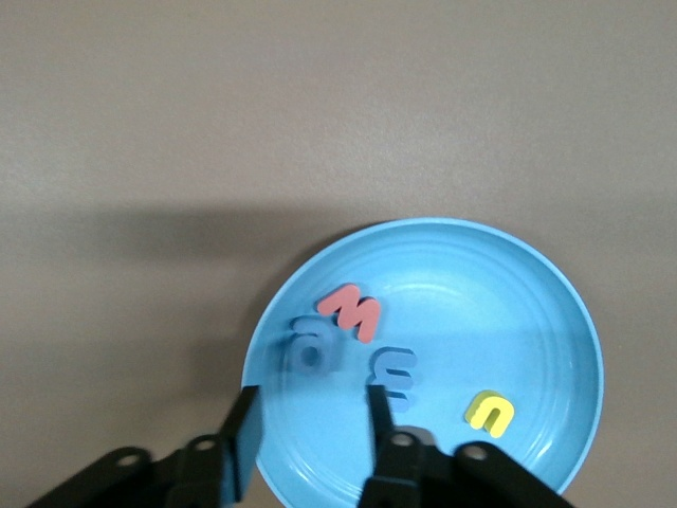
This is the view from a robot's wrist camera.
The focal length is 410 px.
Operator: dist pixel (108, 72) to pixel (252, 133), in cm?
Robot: The real-world distance between pixel (108, 72) and pixel (252, 133) is approximately 8.1 centimetres.
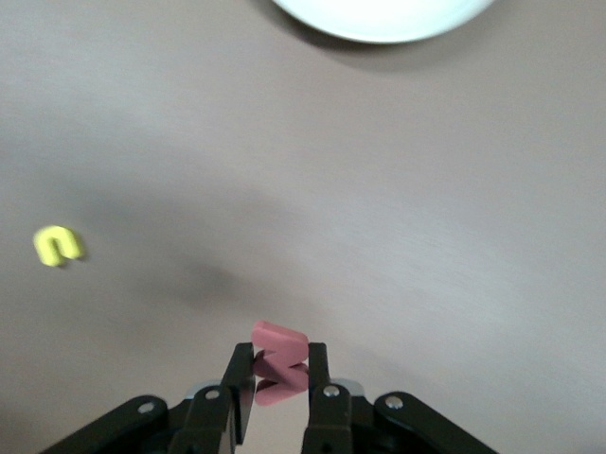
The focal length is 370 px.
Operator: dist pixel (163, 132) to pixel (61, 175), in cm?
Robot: The real-world distance between pixel (163, 132) and pixel (61, 175) is approximately 7.6 centimetres.
